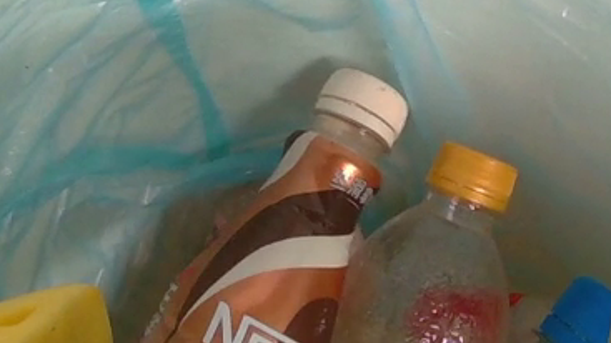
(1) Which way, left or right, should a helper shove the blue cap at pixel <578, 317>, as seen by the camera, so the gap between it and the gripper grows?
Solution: right
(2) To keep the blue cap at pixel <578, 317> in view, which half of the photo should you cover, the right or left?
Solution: left
